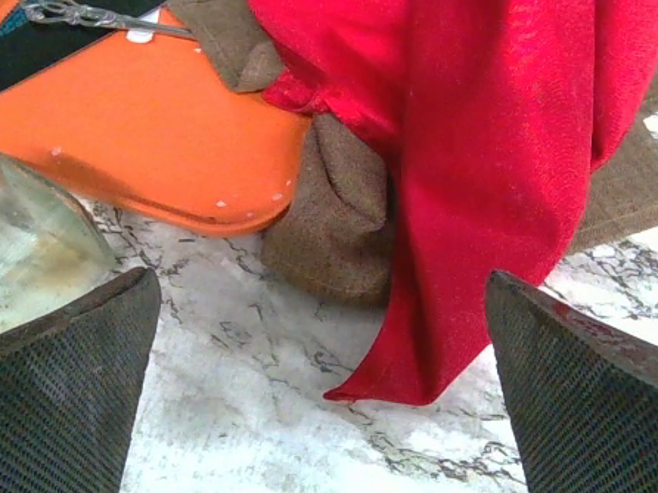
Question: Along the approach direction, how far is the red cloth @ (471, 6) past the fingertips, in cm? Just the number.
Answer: 9.0

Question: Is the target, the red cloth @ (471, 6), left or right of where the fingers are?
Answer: right

